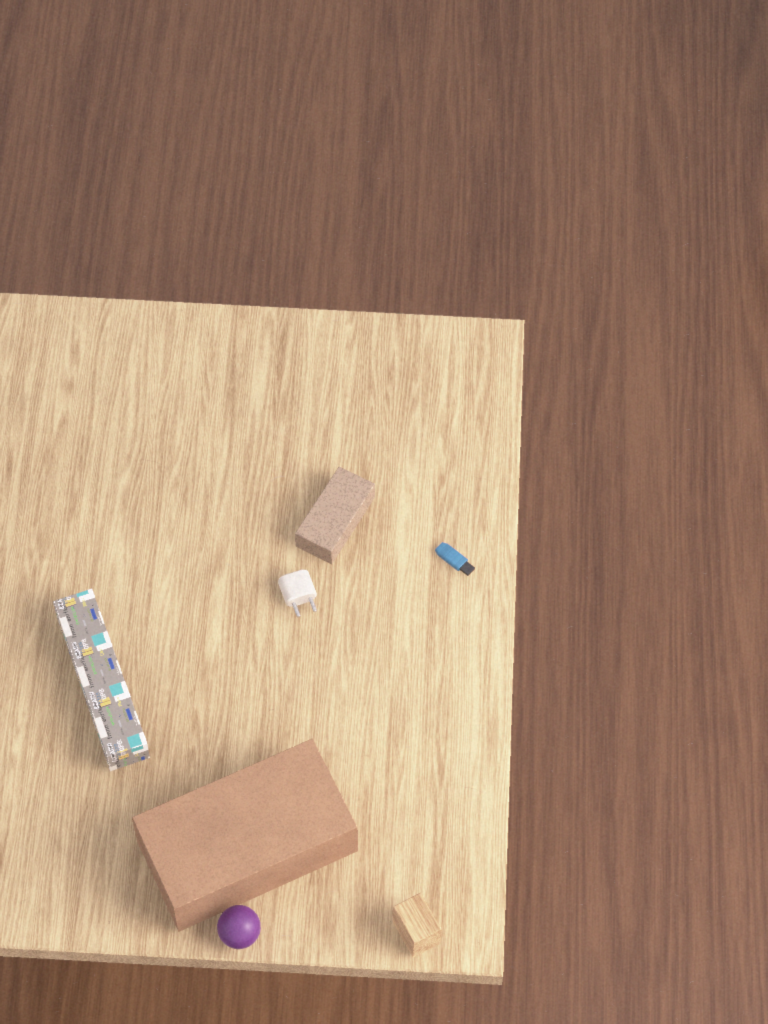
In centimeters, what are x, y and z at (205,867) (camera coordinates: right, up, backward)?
(-17.7, -35.3, -231.6)

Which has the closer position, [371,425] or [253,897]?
[253,897]

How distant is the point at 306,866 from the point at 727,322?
147.8 cm

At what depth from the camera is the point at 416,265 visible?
359.6cm

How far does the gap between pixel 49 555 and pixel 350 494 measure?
13.30 inches

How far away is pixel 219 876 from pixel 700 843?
3.335 ft

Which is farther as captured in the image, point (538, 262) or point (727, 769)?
point (538, 262)

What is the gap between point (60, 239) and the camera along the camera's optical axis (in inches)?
142.28

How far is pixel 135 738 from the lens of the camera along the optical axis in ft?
7.922

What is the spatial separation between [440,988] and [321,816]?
2.529 feet

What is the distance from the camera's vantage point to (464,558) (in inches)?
100.67

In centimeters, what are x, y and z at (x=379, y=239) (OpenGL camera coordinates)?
(-0.7, 42.3, -361.9)

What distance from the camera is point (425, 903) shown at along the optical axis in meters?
2.323

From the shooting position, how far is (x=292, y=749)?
2.379 meters

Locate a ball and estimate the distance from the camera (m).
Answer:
(238, 927), 2.312 m

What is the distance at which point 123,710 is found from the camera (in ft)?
7.973

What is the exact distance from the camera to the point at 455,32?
3.825 meters

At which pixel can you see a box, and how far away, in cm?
[335, 515], 255.6 cm

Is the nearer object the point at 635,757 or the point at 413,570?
the point at 413,570
